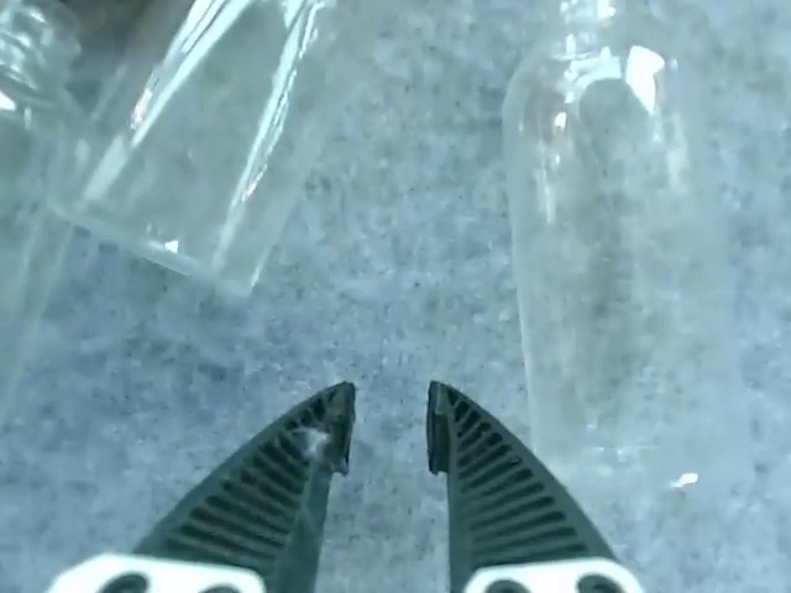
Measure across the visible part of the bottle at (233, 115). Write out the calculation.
Actual size ~ 5.3 cm
Edge pixels: (122, 62), (314, 155)
Apparent size = sqrt((314 - 122)**2 + (155 - 62)**2) = 213 px
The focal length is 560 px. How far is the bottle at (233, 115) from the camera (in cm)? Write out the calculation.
Distance = focal length * actual size / apparent size = 560 * 5.3 / 213 = 13.9 cm
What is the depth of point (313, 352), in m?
0.13
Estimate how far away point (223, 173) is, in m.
0.14
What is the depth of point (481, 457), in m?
0.10
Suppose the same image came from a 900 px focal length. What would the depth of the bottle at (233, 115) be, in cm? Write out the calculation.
Distance = focal length * actual size / apparent size = 900 * 5.3 / 213 = 22.4 cm
